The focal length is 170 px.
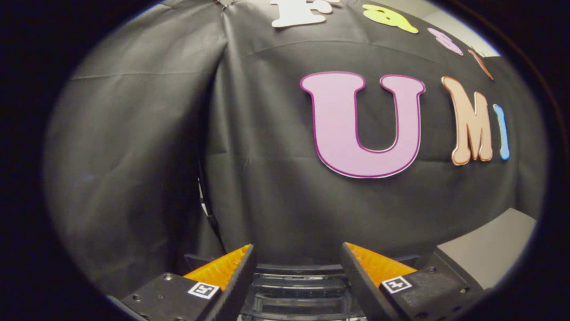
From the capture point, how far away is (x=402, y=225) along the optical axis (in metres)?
0.37

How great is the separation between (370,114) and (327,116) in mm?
104

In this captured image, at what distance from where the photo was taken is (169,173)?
0.33 m

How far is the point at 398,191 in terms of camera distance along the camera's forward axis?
367mm

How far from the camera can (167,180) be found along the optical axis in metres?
0.32

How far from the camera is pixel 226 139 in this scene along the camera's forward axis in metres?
0.40

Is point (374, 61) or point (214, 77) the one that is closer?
point (374, 61)

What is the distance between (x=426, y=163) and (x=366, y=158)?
177mm

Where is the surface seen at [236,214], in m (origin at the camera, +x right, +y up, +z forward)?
(-0.132, -0.161, 0.421)

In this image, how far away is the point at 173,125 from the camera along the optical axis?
12.54 inches

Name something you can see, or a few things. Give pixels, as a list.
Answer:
- washing machine (295, 317)

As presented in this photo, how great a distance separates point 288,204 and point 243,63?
472 millimetres

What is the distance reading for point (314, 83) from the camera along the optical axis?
381mm

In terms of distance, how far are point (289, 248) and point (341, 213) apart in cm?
19.3

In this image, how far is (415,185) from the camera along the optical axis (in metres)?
0.35

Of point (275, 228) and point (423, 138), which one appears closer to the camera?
point (423, 138)

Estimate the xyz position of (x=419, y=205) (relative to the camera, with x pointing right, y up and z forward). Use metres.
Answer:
(0.370, -0.136, 0.353)
